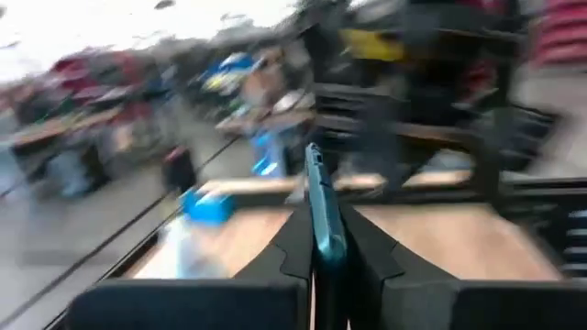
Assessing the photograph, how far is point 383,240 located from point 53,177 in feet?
14.530

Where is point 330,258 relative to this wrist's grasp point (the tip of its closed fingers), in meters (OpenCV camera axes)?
(-0.001, 0.004, -0.033)

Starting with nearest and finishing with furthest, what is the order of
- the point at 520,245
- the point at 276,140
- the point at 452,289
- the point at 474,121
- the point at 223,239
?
1. the point at 452,289
2. the point at 474,121
3. the point at 520,245
4. the point at 223,239
5. the point at 276,140

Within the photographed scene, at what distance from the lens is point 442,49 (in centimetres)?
21.5

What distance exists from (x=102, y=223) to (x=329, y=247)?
3433mm

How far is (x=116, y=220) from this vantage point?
290.9 cm

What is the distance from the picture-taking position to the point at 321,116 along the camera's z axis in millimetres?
239

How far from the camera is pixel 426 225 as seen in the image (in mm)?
609

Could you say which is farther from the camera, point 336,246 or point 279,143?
point 279,143

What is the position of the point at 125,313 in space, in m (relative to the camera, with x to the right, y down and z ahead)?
(-0.021, 0.018, 0.036)

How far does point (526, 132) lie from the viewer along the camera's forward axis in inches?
8.66

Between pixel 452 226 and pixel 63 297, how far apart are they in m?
2.601

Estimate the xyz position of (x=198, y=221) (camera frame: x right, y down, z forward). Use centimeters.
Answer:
(-24.7, 13.8, 75.5)

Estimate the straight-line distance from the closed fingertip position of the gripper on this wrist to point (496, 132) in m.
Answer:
0.183

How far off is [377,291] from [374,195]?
665mm

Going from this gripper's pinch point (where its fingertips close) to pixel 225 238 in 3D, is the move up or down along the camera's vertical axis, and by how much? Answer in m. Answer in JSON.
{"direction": "down", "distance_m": 0.142}

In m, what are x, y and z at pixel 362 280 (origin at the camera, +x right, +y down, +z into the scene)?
(0.017, 0.028, 0.074)

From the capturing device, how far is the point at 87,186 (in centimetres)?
357.1

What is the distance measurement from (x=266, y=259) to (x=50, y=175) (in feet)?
14.508

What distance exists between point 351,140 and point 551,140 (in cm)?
15.1

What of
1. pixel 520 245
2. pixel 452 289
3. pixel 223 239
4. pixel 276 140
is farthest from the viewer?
pixel 276 140

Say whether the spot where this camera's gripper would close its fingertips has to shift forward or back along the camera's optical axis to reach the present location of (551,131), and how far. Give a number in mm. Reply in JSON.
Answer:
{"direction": "forward", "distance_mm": 111}

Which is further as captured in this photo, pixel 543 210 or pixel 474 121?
pixel 543 210

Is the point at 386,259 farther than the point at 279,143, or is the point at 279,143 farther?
the point at 279,143

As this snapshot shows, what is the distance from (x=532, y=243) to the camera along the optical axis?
52.0 cm

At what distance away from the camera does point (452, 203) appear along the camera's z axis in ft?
2.191

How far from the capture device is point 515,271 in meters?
0.463
